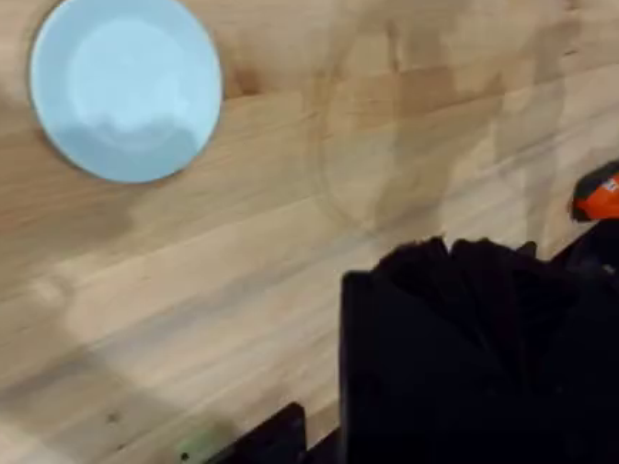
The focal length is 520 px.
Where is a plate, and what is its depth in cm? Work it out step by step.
Pixel: (126, 76)
Opposite edges: (30, 82), (221, 82)
Apparent span = 221 − 30 = 191 px
Real span ≈ 11.2 cm
Depth = focal length × real span / apparent span = 520 × 11.2 / 191 = 30.5 cm
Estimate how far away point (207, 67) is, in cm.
33.5
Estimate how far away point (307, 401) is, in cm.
50.5
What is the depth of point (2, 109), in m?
0.266
